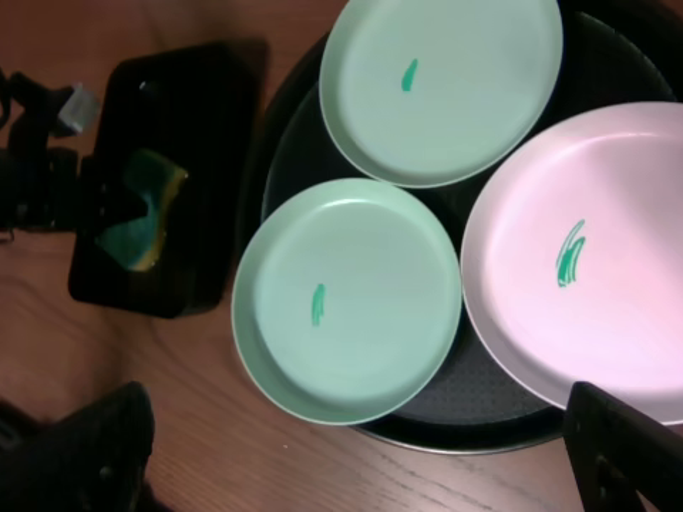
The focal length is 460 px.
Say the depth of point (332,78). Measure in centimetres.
38.9
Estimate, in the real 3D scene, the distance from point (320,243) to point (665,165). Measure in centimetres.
24.3
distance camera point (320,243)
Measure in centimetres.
38.3
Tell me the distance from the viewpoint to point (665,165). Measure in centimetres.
26.6
